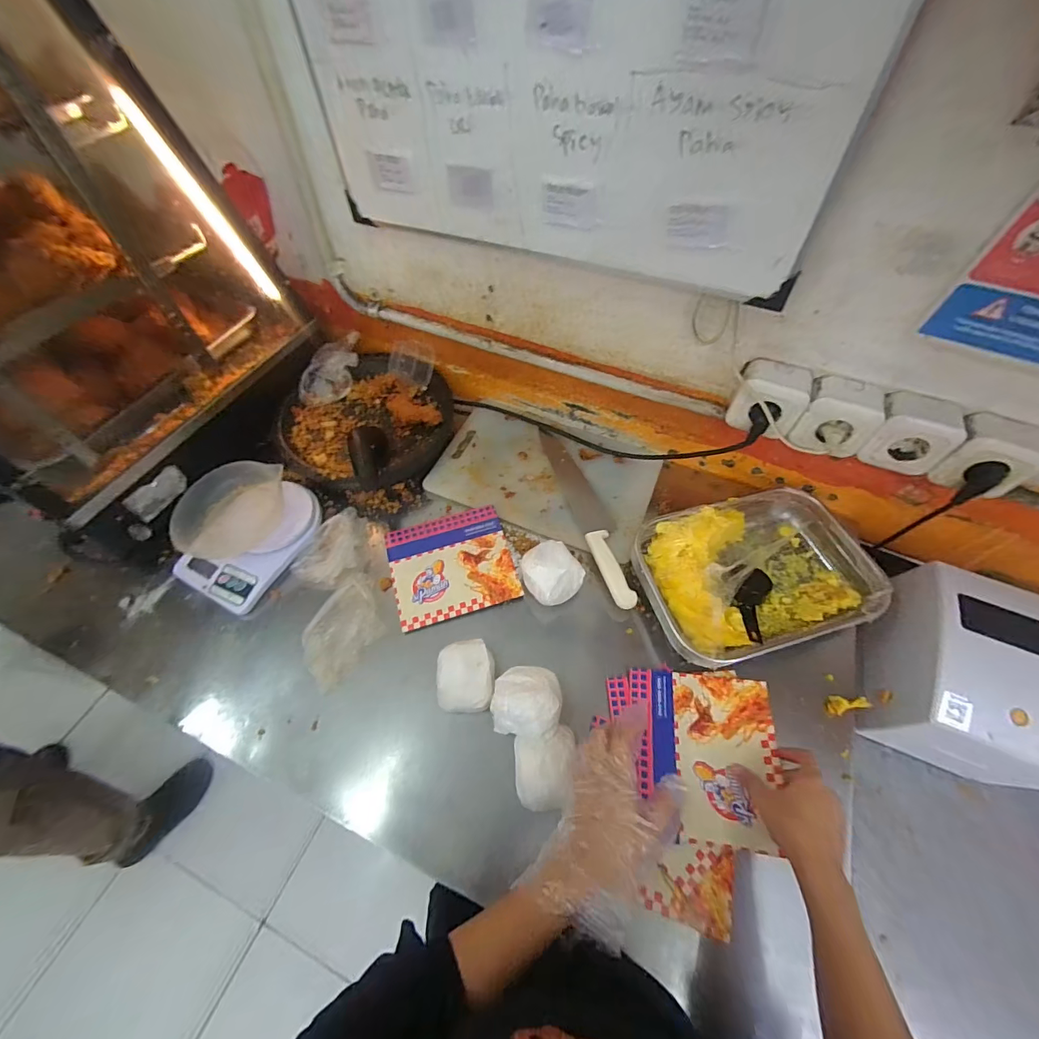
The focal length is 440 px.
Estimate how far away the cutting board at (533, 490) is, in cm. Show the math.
Edges: (441, 455), (644, 518)
Real span ≈ 36.1 cm
Span in the image = √((644 - 441)² + (518 - 455)²) = 213 px
Depth = focal length · real span / span in the image = 440 · 36.1 / 213 = 74.6 cm
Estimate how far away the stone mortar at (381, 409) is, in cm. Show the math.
Edges: (278, 422), (454, 422)
Real span ≈ 29.5 cm
Span in the image = 454 - 278 = 176 px
Depth = focal length · real span / span in the image = 440 · 29.5 / 176 = 73.8 cm
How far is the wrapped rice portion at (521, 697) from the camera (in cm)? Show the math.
Edges: (490, 702), (562, 701)
Real span ≈ 8.3 cm
Span in the image = √((562 - 490)² + (702 - 701)²) = 72 px
Depth = focal length · real span / span in the image = 440 · 8.3 / 72 = 50.7 cm
